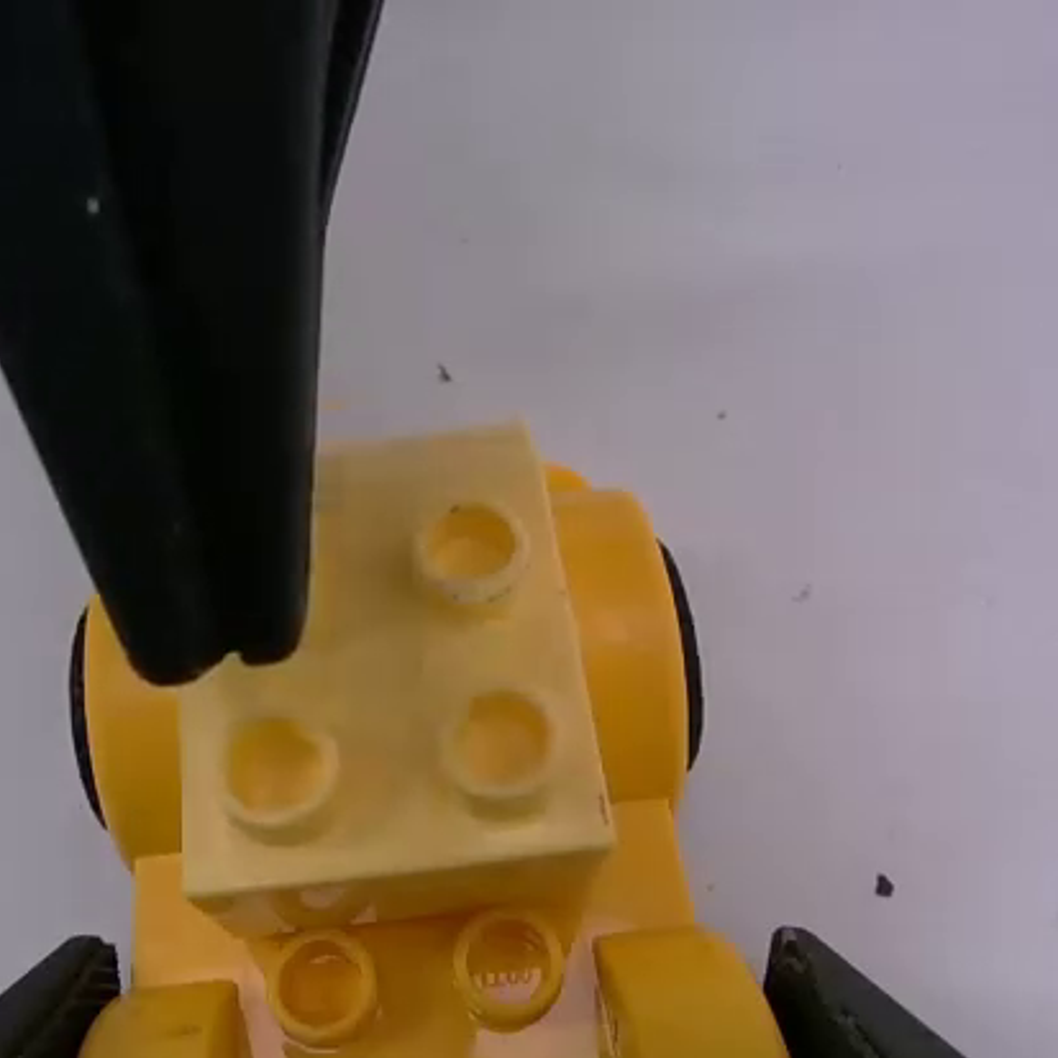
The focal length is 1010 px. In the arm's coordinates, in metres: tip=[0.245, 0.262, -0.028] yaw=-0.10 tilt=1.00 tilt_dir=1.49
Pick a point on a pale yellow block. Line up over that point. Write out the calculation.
Pale yellow block: pixel (377, 733)
Going straight down, the gripper lands at: (438, 994)
Offset right in the picture: about -0.003 m
Offset up in the picture: about 0.014 m
Picture right, in the arm's axes = (cos(yaw), sin(yaw)) = (cos(-0.10), sin(-0.10)) = (0.995, -0.100)
Picture up, in the arm's axes = (-sin(yaw), cos(yaw)) = (0.100, 0.995)
Move = offset right * picture right + offset up * picture up = -0.003 * (0.995, -0.100) + 0.014 * (0.100, 0.995) = (-0.002, 0.014) m
New position = tip + move = (0.245, 0.262) + (-0.002, 0.014) = (0.243, 0.276) m
Distance to move = sqrt((-0.002)^2 + 0.014^2) = 0.014 m
Lined up to begin with (within 0.02 m)? 0.014 < 0.02, so yes
